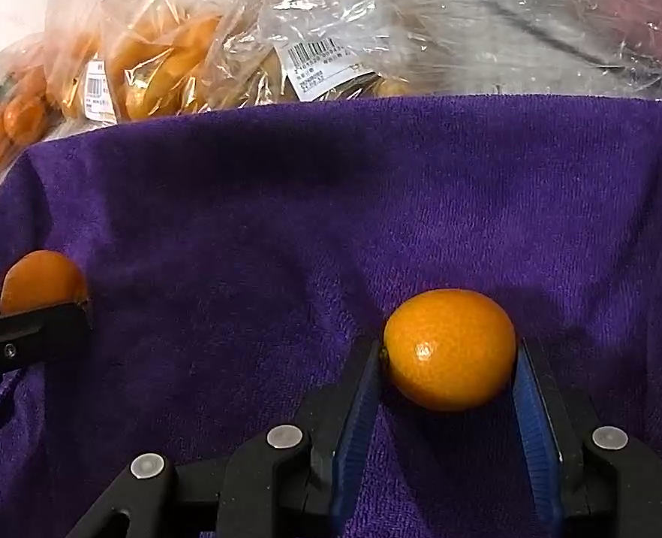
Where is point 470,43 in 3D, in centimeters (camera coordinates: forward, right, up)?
(16.1, 5.1, 8.9)

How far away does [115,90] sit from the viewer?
226 mm

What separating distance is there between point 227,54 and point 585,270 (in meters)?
0.175

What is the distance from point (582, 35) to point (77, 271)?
21.9 centimetres

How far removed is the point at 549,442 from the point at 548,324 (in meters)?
0.063

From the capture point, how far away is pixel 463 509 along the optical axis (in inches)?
4.31

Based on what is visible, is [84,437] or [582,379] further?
[84,437]

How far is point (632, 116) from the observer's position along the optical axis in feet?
0.385

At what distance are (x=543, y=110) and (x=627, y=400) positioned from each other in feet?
0.306

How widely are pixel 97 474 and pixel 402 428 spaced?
0.118 meters

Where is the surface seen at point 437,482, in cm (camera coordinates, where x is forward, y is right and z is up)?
(11.5, 2.6, -5.9)

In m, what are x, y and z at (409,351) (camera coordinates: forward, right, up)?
(0.108, 0.018, -0.020)

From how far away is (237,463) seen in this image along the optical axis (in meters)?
0.074

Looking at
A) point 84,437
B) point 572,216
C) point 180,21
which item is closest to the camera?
point 572,216

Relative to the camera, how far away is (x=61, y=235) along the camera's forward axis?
214mm

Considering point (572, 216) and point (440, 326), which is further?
point (572, 216)

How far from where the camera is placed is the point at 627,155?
119 mm

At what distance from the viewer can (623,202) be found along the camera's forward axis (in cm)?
12.0

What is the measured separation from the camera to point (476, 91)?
162mm

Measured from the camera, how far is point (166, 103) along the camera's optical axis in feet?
0.724

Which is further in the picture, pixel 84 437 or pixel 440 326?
pixel 84 437

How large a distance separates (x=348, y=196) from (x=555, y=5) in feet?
0.339

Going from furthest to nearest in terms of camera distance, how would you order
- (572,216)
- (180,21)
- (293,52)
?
1. (180,21)
2. (293,52)
3. (572,216)
